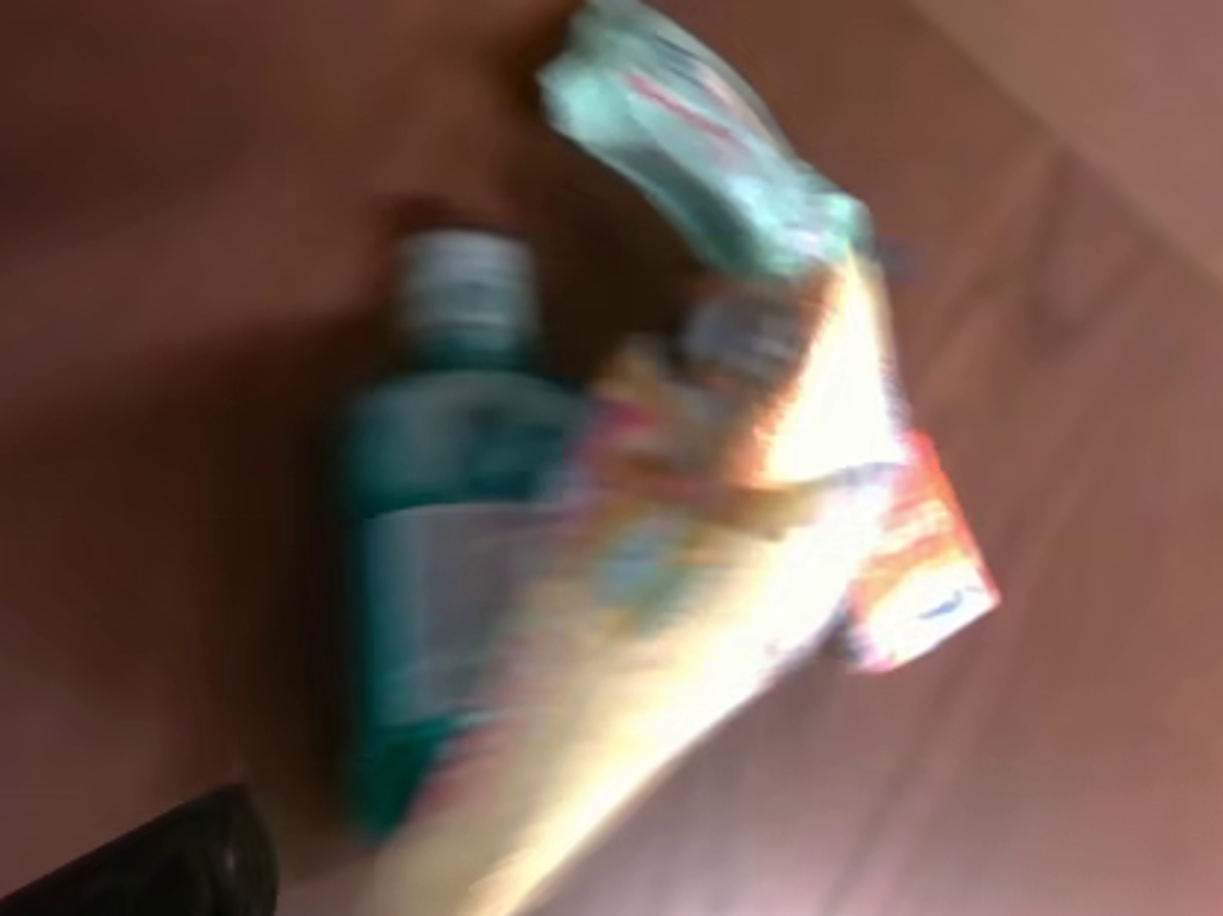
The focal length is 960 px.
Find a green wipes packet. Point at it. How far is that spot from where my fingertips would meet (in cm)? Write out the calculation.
Where the fingertips would meet: pixel (740, 877), depth ~ 9.5 cm
Green wipes packet: pixel (649, 101), depth ~ 32.4 cm
Ahead = object depth - fingertip depth = 32.4 - 9.5 = 22.9 cm
Right of the fingertips ~ -3.1 cm
Down from the fingertips ~ -17.9 cm
Total distance = sqrt(ahead**2 + right**2 + down**2) = sqrt(22.9**2 + (-3.1)**2 + (-17.9)**2) = 29.2 cm
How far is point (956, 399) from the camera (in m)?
0.391
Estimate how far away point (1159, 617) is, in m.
0.423
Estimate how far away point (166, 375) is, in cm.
27.7
